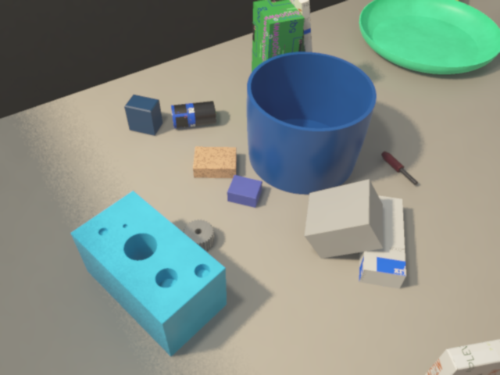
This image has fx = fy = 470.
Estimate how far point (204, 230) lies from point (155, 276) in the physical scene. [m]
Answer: approximately 0.11 m
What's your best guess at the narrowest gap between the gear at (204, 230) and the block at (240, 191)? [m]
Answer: approximately 0.05 m
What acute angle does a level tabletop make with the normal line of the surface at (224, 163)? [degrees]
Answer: approximately 89 degrees
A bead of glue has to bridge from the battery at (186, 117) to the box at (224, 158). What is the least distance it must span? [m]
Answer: approximately 0.05 m
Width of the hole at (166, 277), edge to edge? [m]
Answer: approximately 0.02 m
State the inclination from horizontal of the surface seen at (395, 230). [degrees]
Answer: approximately 0 degrees
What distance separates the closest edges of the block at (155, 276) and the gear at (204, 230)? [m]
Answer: approximately 0.02 m
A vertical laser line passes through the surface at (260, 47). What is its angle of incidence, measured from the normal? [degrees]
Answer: approximately 90 degrees
